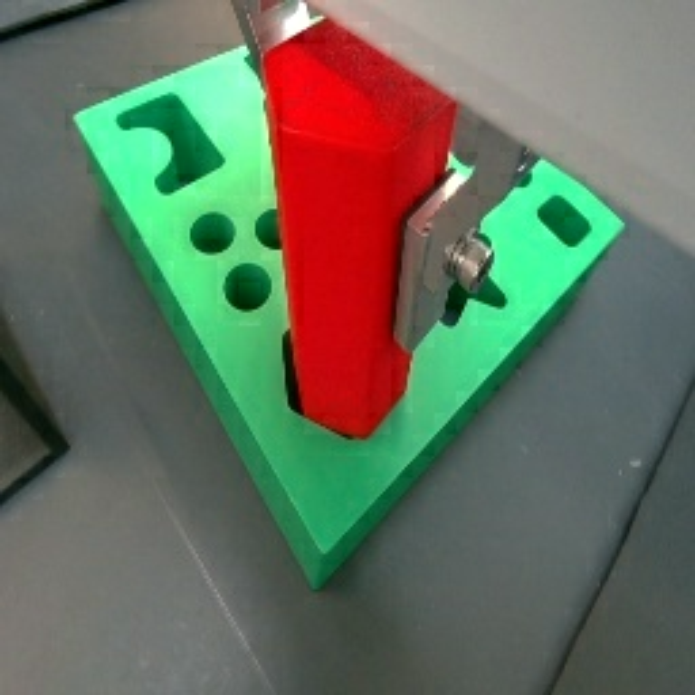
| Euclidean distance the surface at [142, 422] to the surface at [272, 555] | 3.4 in |
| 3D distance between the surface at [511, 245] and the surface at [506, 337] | 1.9 in |
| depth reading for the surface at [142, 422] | 8.5 in |
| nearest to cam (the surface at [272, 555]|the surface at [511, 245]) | The surface at [272, 555] |
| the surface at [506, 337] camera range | 7.9 in |
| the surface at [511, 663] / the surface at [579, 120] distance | 7.3 in |
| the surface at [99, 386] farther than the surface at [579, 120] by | 6.3 in |
